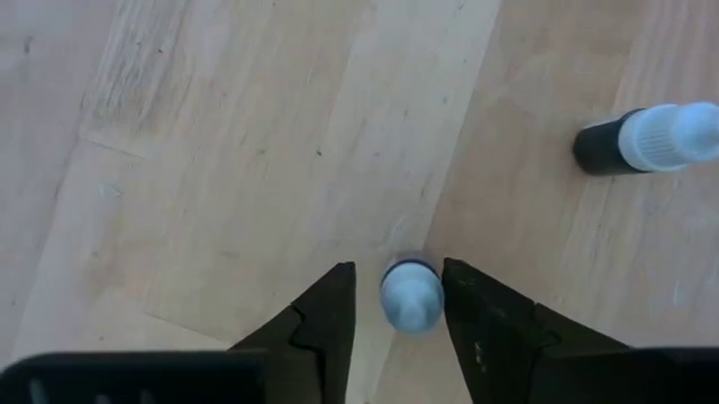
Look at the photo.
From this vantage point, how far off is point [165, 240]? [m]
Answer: 0.143 meters
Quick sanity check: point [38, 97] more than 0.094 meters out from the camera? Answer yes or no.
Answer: Yes
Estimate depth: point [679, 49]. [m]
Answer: 0.130 meters
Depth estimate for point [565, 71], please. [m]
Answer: 0.133 meters
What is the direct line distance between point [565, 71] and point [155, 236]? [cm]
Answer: 16.9 centimeters
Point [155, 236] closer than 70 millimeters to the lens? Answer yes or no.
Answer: No
